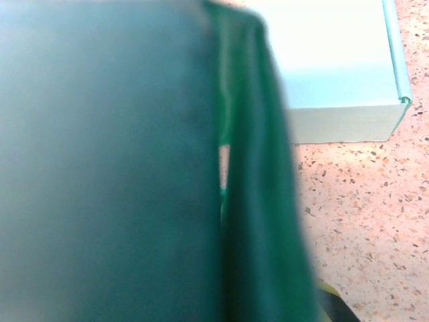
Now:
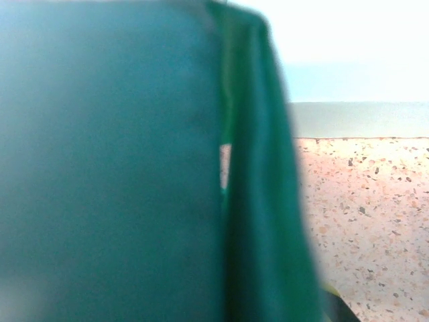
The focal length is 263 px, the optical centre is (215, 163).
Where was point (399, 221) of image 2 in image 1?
[341, 220]
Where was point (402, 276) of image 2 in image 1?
[340, 272]
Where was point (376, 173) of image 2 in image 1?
[323, 176]
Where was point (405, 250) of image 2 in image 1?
[345, 247]
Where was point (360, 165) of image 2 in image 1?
[309, 168]
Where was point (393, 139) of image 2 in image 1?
[341, 143]
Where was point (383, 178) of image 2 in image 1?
[329, 180]
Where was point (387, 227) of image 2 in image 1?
[329, 226]
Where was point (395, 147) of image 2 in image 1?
[342, 151]
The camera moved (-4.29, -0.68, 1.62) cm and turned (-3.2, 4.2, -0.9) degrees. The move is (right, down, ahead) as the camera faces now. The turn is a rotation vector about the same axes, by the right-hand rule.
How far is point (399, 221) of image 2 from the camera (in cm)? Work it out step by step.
In image 1: (341, 220)
Lens distortion: small
With the camera's turn undone = (341, 220) rotated by (3.2, -4.2, 0.9) degrees = (316, 205)
Parallax in x = 316 - 399 = -83 px
Pixels from centre = 316 - 215 = 101 px
Depth = (focal length · move right - pixels from centre · move ahead) / parallax = (263 · (-4.29) - 101 · 1.62) / (-83) = (-1128.27 - 163.62) / (-83) = -1291.89 / (-83) = 15.6 cm
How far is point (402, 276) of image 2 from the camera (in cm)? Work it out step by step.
In image 1: (340, 272)
Lens distortion: small
With the camera's turn undone = (340, 272) rotated by (3.2, -4.2, 0.9) degrees = (313, 254)
Parallax in x = 313 - 402 = -89 px
Pixels from centre = 313 - 215 = 98 px
Depth = (focal length · move right - pixels from centre · move ahead) / parallax = (263 · (-4.29) - 98 · 1.62) / (-89) = (-1128.27 - 158.76) / (-89) = -1287.03 / (-89) = 14.5 cm
